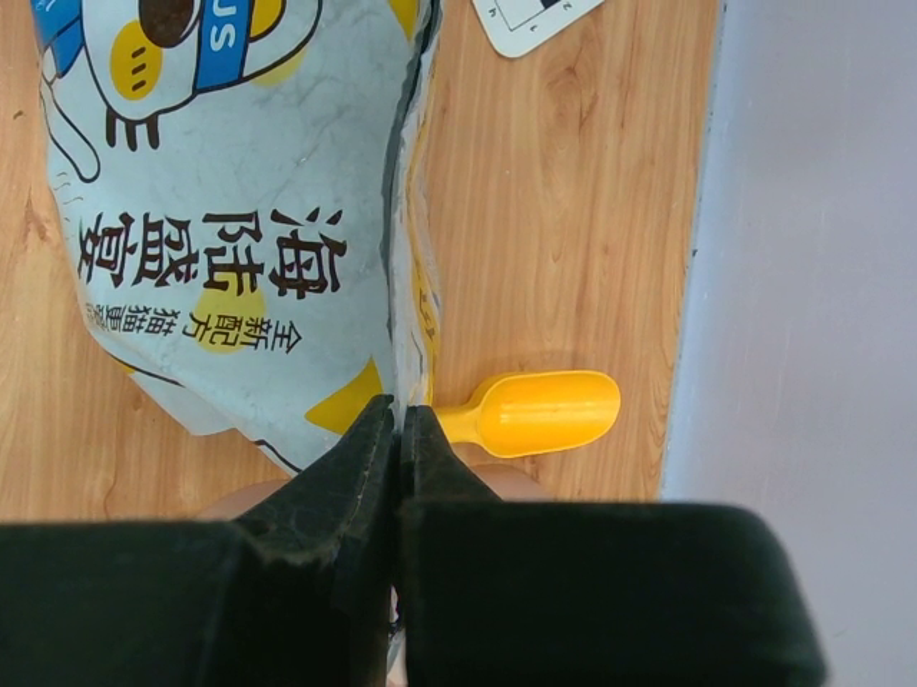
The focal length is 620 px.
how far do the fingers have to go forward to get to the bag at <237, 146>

Approximately 6.8 cm

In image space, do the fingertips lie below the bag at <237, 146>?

Yes

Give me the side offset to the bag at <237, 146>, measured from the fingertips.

Left: 4.7 cm

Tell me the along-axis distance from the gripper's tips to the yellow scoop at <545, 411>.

Approximately 15.9 cm

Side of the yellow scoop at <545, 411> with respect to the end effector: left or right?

Right

